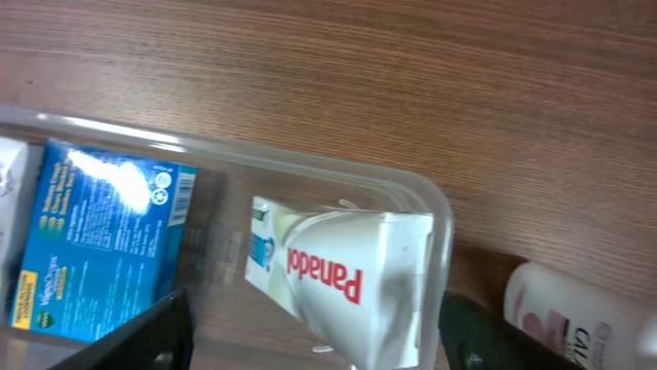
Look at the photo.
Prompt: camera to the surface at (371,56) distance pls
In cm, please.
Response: About 22.2 centimetres.

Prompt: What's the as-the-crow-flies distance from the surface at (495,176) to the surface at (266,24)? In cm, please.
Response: The distance is about 18.4 centimetres.

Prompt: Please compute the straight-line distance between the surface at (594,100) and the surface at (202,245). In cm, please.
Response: Roughly 27.4 centimetres in a straight line.

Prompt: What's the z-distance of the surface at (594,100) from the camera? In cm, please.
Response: It's 21.4 centimetres away.

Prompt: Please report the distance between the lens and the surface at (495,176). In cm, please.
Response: 21.5 centimetres, roughly.

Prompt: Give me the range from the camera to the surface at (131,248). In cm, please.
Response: Around 18.6 centimetres.

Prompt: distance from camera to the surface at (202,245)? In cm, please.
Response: Somewhere near 22.2 centimetres.

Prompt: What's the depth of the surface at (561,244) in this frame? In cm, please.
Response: Its depth is about 21.2 centimetres.

